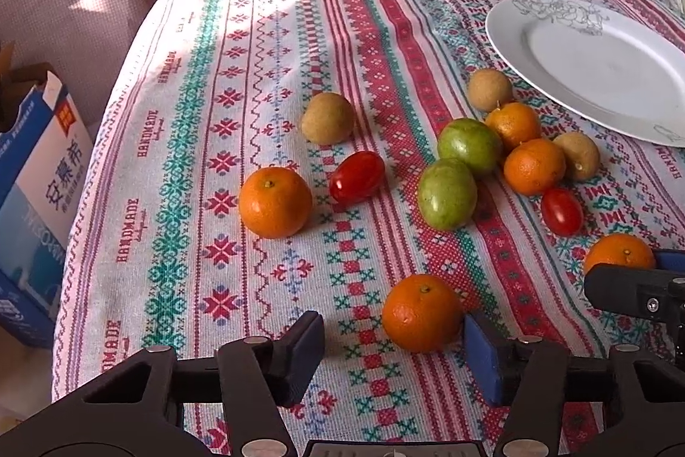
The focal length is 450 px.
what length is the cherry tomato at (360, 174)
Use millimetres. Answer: 30 mm
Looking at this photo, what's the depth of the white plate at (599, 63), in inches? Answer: 12.4 in
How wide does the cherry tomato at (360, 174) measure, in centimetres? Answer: 2.1 cm
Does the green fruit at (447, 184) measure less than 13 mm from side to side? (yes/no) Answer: no
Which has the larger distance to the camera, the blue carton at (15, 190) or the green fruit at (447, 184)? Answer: the blue carton
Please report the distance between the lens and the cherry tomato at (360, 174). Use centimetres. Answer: 20.8 cm
